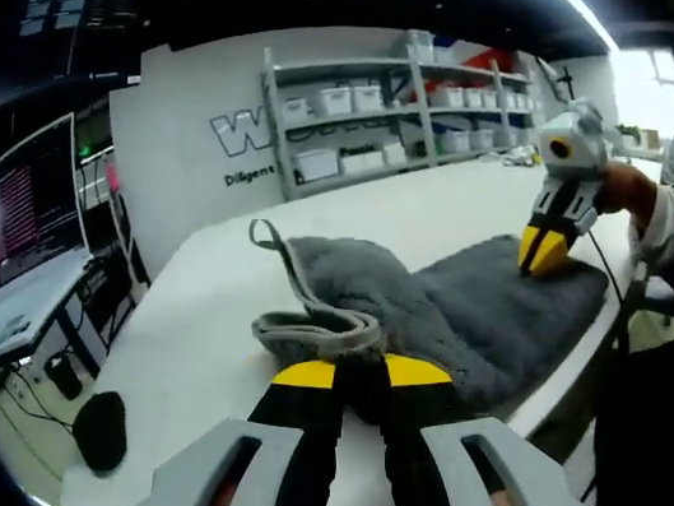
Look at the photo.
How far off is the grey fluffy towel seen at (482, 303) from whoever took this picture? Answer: 0.2 meters.
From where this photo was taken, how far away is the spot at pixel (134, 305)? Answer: 2.1 meters.
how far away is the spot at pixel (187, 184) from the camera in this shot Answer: 2.6 meters.
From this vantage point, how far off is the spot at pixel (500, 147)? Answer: 3.2 meters.
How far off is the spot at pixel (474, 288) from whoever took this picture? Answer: 0.2 meters.
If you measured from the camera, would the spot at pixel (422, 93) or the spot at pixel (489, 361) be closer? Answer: The spot at pixel (489, 361).
